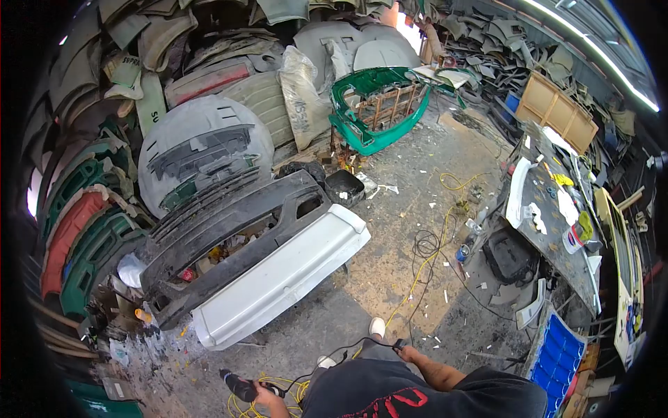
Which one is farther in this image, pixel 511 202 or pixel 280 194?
pixel 280 194

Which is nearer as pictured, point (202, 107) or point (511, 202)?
point (511, 202)

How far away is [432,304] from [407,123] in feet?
7.410

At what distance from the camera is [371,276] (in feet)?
5.188

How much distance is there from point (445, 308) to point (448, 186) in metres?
1.364

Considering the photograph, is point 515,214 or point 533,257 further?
point 533,257

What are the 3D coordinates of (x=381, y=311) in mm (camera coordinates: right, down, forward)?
(274, 757, 1427)

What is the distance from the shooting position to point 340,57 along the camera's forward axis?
2555mm

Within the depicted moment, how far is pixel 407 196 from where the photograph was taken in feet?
6.919

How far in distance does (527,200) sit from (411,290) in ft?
3.555

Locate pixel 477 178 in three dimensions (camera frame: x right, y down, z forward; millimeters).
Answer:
(1701, -376, 2330)

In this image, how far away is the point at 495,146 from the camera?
2.865 metres

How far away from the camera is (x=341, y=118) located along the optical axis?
1.656 m

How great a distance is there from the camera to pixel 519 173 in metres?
1.169

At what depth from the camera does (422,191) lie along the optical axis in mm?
2146

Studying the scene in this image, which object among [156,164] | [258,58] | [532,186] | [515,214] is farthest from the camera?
[258,58]

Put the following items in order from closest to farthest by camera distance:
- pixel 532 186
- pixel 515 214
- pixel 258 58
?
1. pixel 515 214
2. pixel 532 186
3. pixel 258 58

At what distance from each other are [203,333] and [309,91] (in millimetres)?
2367

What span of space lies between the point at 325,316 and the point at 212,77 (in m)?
2.453

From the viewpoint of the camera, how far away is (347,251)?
1067 mm

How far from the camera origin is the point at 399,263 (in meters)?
1.672

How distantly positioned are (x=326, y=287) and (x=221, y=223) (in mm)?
909

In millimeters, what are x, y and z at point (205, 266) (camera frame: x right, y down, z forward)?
(-1191, 502, 1510)
